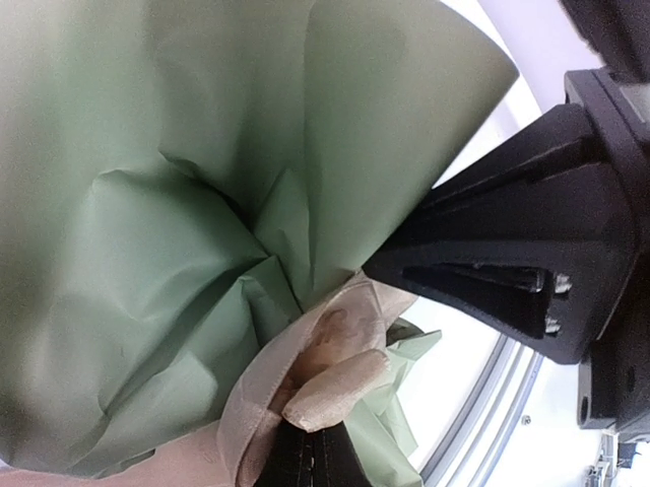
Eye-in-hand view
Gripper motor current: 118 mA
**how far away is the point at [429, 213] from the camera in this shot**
I'd say 9.1 centimeters.

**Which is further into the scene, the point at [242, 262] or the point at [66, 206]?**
The point at [242, 262] is deeper.

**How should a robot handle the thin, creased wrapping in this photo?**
Grip it gently at the gathered part so it doesn't tear or crumple further.

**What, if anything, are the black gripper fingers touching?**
The wrapped paper and ribbon

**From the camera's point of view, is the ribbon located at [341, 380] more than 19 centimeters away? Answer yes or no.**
no

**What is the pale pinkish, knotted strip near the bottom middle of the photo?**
It looks like a ribbon tied around the gathered wrapping.

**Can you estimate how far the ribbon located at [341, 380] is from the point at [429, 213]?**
Close to 5.0 centimeters.

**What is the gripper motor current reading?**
118 mA

